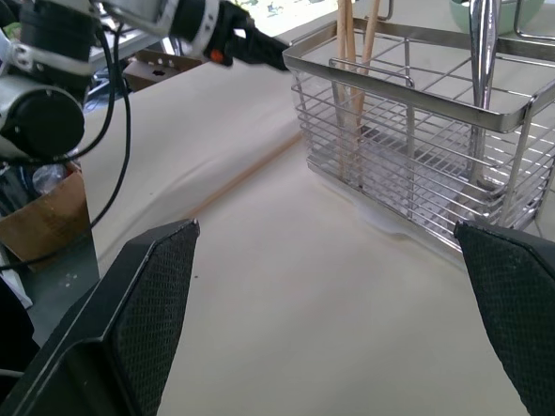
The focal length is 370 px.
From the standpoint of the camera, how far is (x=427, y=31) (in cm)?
27.5

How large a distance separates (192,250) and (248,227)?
27.7 cm

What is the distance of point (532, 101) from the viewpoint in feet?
0.600

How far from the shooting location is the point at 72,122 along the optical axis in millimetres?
325

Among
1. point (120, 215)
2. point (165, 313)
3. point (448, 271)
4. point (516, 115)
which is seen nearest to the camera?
point (165, 313)

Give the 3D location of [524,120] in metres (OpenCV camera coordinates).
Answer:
(0.127, -0.045, 0.190)

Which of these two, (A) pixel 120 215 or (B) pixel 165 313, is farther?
(A) pixel 120 215

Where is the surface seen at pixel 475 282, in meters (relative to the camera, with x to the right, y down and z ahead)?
(0.050, 0.019, 0.093)

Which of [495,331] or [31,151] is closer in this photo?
[495,331]

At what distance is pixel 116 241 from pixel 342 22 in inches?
12.39

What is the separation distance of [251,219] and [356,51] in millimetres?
190

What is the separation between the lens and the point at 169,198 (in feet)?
1.433

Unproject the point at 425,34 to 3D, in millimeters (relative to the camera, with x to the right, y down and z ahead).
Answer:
(111, -130, 277)

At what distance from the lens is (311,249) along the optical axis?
335 millimetres

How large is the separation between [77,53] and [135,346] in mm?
344

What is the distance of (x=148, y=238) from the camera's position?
0.079 metres

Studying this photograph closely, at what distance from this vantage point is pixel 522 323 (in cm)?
7.4

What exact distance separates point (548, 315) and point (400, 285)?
0.754 feet

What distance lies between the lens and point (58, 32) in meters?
0.309

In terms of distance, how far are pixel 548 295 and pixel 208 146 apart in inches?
18.67

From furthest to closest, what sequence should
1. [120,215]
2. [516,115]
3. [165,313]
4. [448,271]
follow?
[120,215] → [448,271] → [516,115] → [165,313]

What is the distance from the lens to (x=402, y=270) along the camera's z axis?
0.976ft
